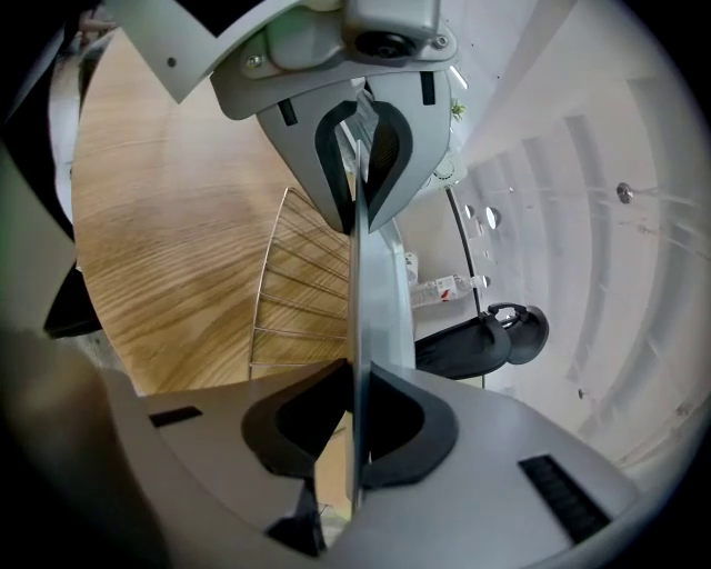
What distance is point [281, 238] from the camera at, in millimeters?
about 173 mm
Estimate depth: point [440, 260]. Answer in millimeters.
about 692 mm
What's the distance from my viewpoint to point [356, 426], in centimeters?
about 7.5 cm
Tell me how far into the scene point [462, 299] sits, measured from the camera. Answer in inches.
about 28.5 in
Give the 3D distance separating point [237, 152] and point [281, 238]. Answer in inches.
about 4.6 in
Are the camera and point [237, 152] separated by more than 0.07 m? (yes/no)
yes
